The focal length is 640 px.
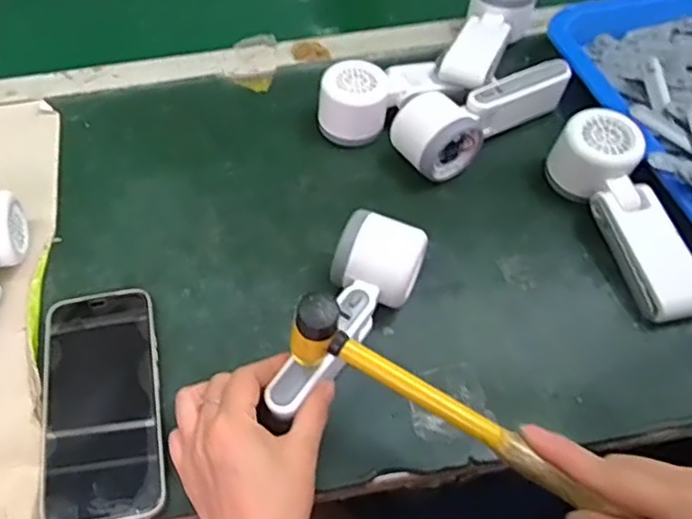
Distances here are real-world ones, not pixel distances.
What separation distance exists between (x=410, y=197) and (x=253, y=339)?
18.5cm

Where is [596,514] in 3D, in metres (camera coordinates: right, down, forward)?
(0.123, 0.128, 0.349)

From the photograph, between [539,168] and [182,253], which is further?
[539,168]

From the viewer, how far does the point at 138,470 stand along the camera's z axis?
38.6 centimetres

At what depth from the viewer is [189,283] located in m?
0.479

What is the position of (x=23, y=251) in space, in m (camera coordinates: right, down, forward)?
(-0.255, -0.006, 0.472)

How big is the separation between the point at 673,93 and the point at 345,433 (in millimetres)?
401

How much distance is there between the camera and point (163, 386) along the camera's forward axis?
42.6cm

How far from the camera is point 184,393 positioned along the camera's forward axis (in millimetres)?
393

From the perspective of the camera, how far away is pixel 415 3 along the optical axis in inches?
63.26

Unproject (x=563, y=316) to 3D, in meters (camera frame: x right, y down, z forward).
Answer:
(0.152, 0.040, 0.488)

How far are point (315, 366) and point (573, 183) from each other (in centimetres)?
27.0

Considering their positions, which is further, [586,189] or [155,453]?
[586,189]

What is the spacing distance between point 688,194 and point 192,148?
389mm

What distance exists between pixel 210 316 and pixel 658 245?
32.6 centimetres

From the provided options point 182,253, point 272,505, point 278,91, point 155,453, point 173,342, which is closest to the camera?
point 272,505

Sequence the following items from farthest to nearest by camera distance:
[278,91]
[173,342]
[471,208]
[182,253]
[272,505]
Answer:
1. [278,91]
2. [471,208]
3. [182,253]
4. [173,342]
5. [272,505]

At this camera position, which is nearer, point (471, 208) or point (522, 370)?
point (522, 370)

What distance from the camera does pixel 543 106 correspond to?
59.5 cm

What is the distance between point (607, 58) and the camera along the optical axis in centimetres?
63.7

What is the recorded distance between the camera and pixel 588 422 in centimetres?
44.4

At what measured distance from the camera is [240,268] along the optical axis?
49.0 centimetres

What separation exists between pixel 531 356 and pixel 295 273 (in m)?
0.176
